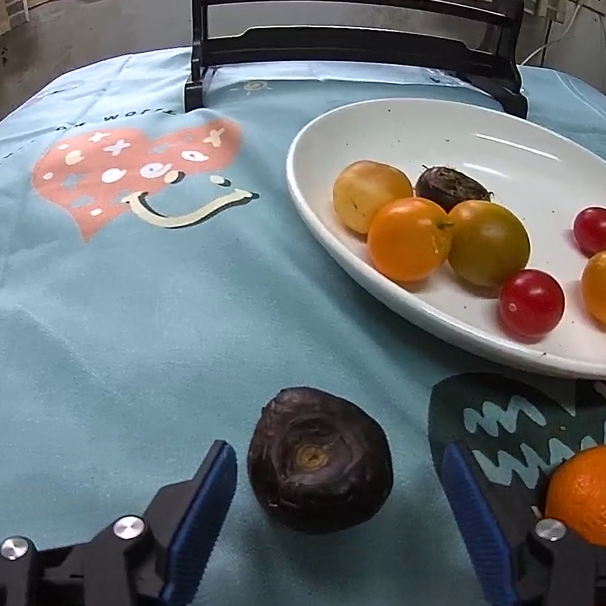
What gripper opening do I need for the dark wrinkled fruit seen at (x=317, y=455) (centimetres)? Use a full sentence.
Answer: A gripper closing on the dark wrinkled fruit seen at (x=317, y=455) needs an opening of about 4.5 centimetres.
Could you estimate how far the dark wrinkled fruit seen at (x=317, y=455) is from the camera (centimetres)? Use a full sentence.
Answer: Seen from the camera, the dark wrinkled fruit seen at (x=317, y=455) lies at a depth of 12.0 centimetres.
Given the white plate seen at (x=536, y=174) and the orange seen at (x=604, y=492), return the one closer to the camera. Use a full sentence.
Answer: Of the two, the white plate seen at (x=536, y=174) and the orange seen at (x=604, y=492), the one nearest the camera is the orange.
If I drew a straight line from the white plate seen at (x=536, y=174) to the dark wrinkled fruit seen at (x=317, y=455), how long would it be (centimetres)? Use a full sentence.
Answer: As the crow flies, the white plate seen at (x=536, y=174) to the dark wrinkled fruit seen at (x=317, y=455) is 27.1 centimetres.
